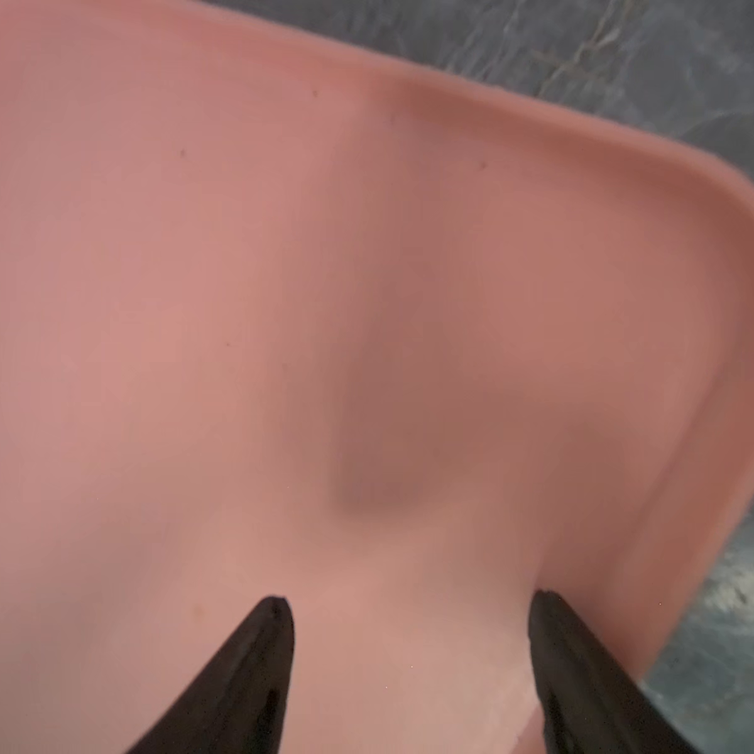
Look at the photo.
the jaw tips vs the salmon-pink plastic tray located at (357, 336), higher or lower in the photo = lower
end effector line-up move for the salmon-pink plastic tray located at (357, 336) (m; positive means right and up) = [-0.012, 0.046]
